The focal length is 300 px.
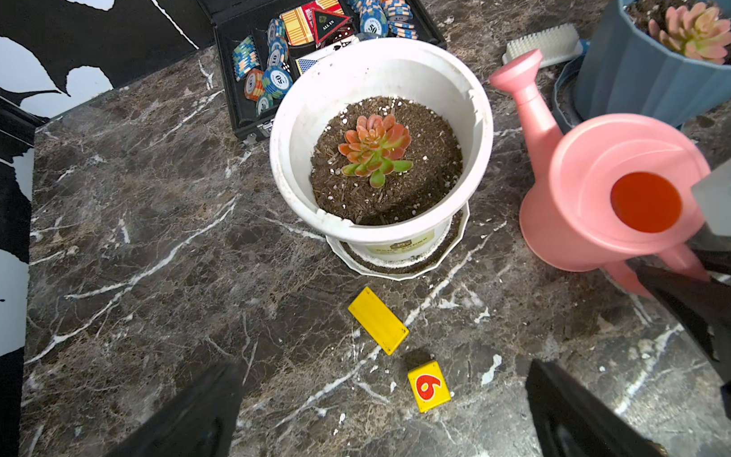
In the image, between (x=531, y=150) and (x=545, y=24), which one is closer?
(x=531, y=150)

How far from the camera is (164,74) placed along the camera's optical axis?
48.0 cm

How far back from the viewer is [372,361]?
0.305m

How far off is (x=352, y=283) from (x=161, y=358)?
217 millimetres

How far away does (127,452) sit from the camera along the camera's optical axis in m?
0.068

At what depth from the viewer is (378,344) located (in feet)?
1.015

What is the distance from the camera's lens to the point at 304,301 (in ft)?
1.101

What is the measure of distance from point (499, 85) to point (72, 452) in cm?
51.9

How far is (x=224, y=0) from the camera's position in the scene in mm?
432

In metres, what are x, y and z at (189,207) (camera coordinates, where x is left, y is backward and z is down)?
(0.223, -0.398, -0.027)

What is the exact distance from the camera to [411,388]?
0.293 meters

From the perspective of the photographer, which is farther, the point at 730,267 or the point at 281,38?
the point at 281,38

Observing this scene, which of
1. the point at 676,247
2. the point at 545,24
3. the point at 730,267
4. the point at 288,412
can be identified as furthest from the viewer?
the point at 545,24

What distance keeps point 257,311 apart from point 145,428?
0.914 feet

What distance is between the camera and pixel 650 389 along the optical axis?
25.6cm

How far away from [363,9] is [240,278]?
36.8cm

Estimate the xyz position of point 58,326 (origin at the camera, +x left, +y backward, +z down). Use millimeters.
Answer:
(358, -383, 106)
